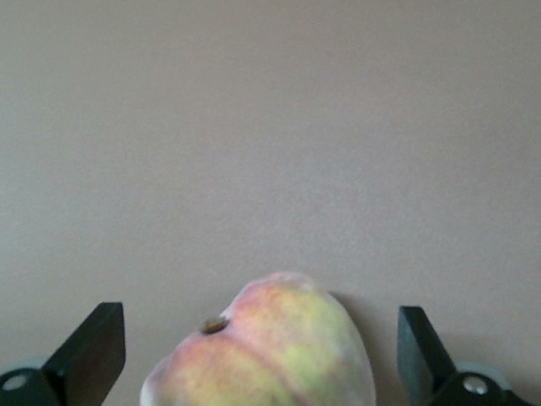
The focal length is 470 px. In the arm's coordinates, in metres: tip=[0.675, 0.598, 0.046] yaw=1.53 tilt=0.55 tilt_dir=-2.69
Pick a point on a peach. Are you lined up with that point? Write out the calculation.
Peach: pixel (260, 359)
Going straight down, the gripper lands at: (265, 316)
Gap right in the image ≈ 0.007 m
Gap up in the image ≈ -0.012 m
Image right, in the arm's axes = (cos(yaw), sin(yaw)) = (cos(1.53), sin(1.53)) = (0.041, 0.999)
Image up, in the arm's axes = (-sin(yaw), cos(yaw)) = (-0.999, 0.041)
Move = gap right × image right + gap up × image up = 0.007 × (0.041, 0.999) + (-0.012) × (-0.999, 0.041) = (0.012, 0.007) m
New position = tip + move = (0.675, 0.598) + (0.012, 0.007) = (0.687, 0.605) m
Length of the move = √(0.012² + 0.007²) = 0.014 m
Lined up (within 0.02 m)? 0.014 < 0.02, so yes
